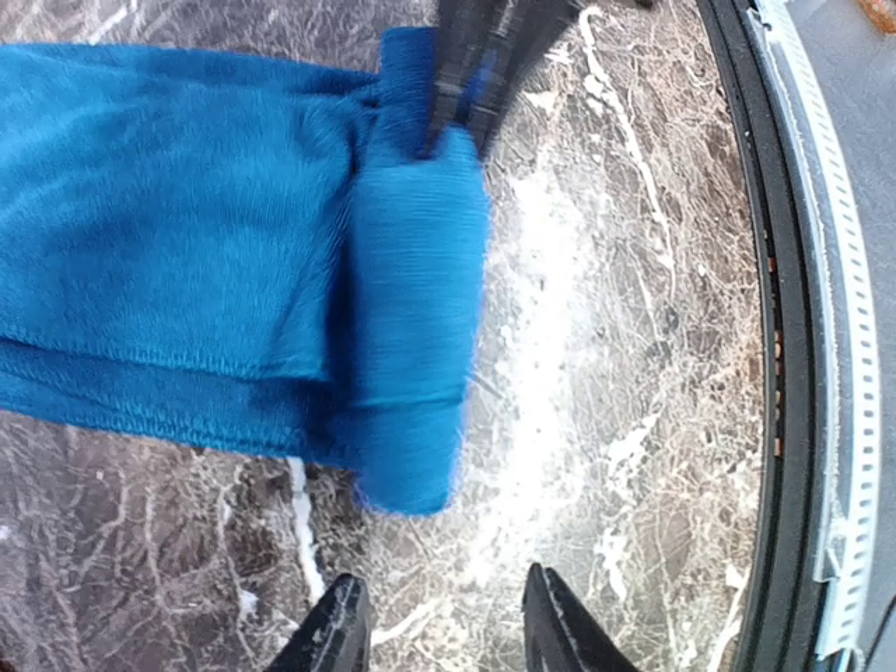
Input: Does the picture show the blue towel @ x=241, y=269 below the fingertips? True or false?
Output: False.
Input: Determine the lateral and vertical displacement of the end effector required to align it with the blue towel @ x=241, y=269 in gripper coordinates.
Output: The alignment correction needed for the blue towel @ x=241, y=269 in the gripper's own frame is 67 mm to the left and 47 mm up.
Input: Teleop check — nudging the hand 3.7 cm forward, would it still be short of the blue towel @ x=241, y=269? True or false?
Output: true
